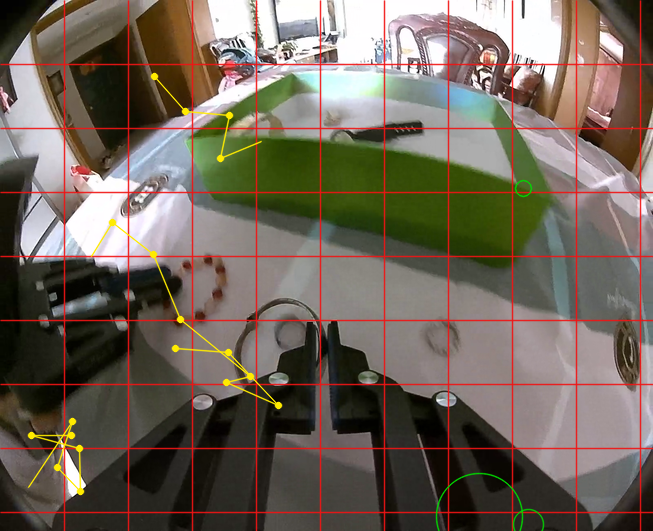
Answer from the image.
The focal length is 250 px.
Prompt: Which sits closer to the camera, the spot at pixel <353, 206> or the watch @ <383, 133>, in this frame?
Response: The spot at pixel <353, 206>

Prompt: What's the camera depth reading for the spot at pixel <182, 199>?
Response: 228 millimeters

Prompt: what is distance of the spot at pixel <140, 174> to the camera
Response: 308 millimeters

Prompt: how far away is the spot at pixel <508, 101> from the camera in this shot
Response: 406 millimeters

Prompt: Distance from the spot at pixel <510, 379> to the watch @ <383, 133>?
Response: 257 millimeters

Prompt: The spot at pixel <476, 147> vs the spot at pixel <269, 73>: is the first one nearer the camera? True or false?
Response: True

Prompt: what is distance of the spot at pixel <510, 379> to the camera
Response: 112 millimeters

